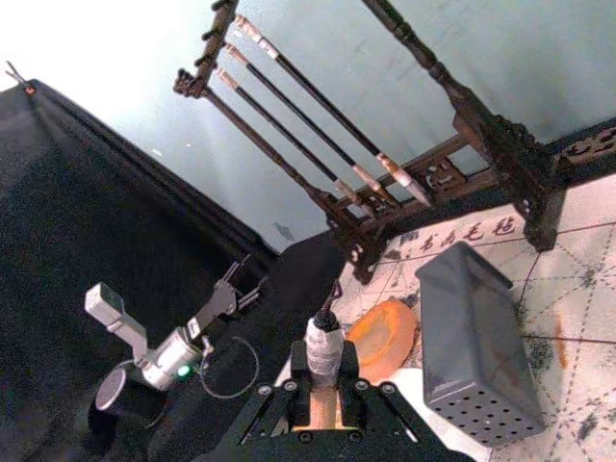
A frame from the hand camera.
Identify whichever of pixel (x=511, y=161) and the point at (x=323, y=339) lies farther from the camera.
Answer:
Between pixel (x=511, y=161) and the point at (x=323, y=339), the one lying at greater depth is pixel (x=511, y=161).
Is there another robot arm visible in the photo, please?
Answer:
Yes, there is another robot arm on the left.
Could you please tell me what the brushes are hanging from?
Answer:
A dark wooden rack
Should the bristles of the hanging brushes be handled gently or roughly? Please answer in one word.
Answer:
Gently
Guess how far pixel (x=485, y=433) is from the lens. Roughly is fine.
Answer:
Pixel (x=485, y=433) has a depth from the camera of 9 inches.
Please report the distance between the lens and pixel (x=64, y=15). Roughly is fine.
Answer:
From the viewpoint of this photo, pixel (x=64, y=15) is 29 inches away.
